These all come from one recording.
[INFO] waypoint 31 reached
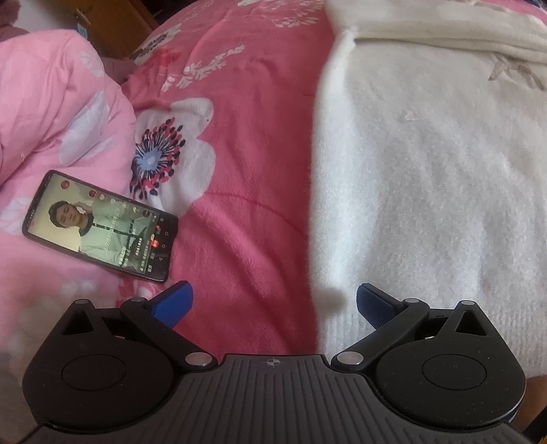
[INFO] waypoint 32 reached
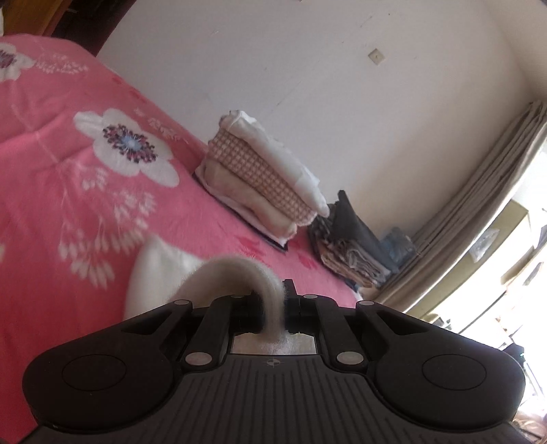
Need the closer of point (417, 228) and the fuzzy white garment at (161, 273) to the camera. The fuzzy white garment at (161, 273)
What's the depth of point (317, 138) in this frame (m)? 1.450 m
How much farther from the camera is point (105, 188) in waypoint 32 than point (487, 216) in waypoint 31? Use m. 0.163 m
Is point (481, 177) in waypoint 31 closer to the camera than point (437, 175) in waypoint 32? Yes
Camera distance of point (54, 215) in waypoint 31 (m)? 0.171 m
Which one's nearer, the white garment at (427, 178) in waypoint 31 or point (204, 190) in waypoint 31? The white garment at (427, 178) in waypoint 31
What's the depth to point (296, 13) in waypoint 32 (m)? 1.080 m
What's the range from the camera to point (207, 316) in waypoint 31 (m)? 0.188 m
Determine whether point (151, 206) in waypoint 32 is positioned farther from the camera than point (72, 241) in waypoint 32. Yes
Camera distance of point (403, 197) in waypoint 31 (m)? 0.166 m
